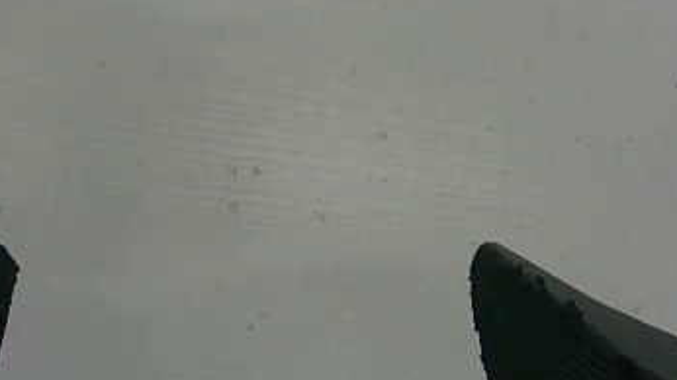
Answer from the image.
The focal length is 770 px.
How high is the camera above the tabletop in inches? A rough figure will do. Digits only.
11

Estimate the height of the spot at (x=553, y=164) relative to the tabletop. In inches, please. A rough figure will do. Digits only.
0

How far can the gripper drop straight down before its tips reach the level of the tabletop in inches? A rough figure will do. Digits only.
5

